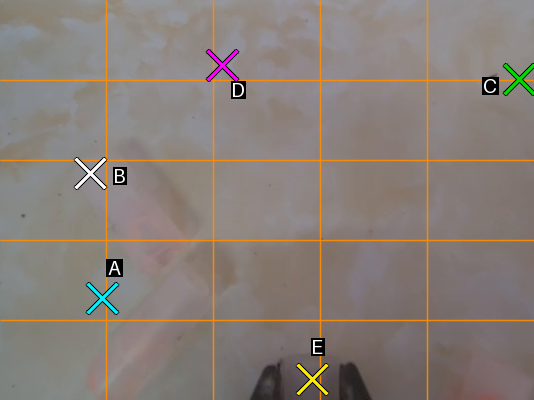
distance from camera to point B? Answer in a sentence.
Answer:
I'd say 11.9 cm.
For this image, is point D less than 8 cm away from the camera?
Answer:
no
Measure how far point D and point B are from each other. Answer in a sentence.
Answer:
I'd say 5.6 cm.
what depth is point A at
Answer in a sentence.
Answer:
Point A sits about 11.2 cm away.
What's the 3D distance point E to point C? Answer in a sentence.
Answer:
I'd say 11.2 cm.
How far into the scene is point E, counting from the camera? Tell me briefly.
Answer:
Close to 9.8 cm.
